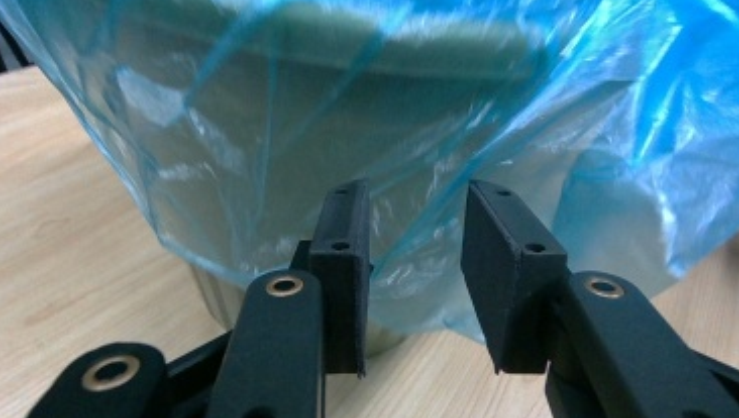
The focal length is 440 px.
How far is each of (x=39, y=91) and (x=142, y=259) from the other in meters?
0.216

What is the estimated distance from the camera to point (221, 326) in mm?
248

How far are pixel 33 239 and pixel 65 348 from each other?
0.276 feet

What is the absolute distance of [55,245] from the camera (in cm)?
27.0

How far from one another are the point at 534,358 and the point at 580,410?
1.6 cm

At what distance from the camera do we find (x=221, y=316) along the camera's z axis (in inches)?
9.26

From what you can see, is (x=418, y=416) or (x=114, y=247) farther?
(x=114, y=247)

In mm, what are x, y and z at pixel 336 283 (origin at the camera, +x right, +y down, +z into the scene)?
(-6, 13, 76)

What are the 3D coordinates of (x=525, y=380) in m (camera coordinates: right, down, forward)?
(0.090, 0.098, 0.250)

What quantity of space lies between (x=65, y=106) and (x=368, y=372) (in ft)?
1.078

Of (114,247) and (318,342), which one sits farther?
(114,247)

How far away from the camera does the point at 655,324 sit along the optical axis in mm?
64

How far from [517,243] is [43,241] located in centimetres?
29.7

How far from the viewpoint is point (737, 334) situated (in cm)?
29.2

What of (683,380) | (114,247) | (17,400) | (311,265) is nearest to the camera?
(683,380)

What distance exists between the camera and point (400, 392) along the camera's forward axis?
0.771 feet

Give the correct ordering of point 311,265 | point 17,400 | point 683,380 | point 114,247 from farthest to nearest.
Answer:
point 114,247
point 17,400
point 311,265
point 683,380

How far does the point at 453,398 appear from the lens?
23.7 cm

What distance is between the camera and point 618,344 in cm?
6.0

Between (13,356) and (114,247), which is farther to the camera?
(114,247)

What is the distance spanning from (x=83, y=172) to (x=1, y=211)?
0.172 feet

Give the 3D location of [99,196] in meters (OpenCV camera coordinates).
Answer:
(-0.184, -0.008, 0.301)

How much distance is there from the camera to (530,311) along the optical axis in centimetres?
7.9
